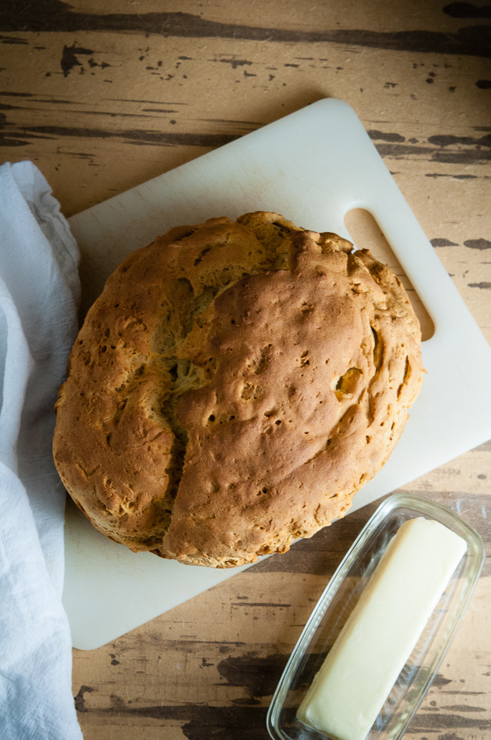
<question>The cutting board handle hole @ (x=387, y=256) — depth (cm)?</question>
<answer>The cutting board handle hole @ (x=387, y=256) sits about 44.1 centimetres away.</answer>
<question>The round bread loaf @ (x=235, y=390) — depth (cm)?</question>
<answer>The round bread loaf @ (x=235, y=390) sits about 32.9 centimetres away.</answer>
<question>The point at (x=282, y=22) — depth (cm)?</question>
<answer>The point at (x=282, y=22) sits about 44.7 centimetres away.</answer>
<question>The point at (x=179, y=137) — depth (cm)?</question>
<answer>The point at (x=179, y=137) sits about 44.5 centimetres away.</answer>
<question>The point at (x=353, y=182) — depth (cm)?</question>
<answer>The point at (x=353, y=182) sits about 43.4 centimetres away.</answer>
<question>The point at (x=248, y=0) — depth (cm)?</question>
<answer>The point at (x=248, y=0) sits about 44.7 centimetres away.</answer>
